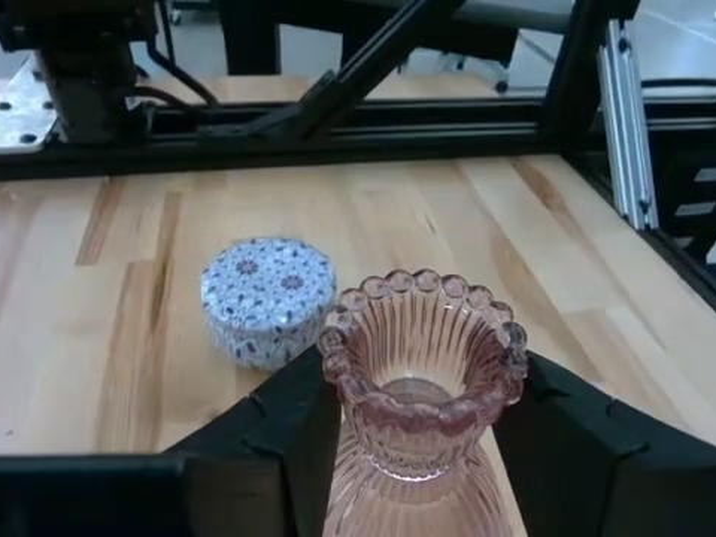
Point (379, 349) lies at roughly 4.0 in from the camera.
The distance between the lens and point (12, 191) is 12.7 in.
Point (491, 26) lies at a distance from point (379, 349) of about 20.3 in.
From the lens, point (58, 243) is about 11.3 in away.
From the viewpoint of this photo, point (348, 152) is 14.5 in away.
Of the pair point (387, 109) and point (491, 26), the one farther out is point (491, 26).
